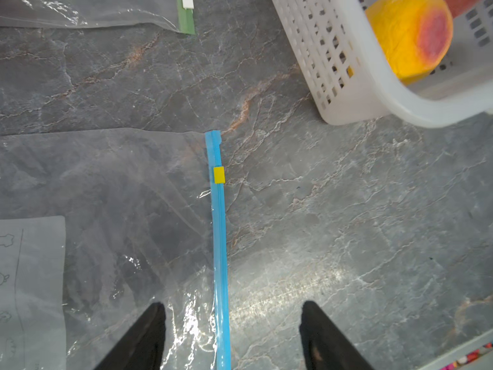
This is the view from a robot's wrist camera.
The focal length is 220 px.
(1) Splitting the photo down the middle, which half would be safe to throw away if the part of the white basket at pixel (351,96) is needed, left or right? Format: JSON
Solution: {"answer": "left"}
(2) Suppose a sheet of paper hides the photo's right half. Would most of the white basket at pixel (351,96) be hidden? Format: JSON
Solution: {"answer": "yes"}
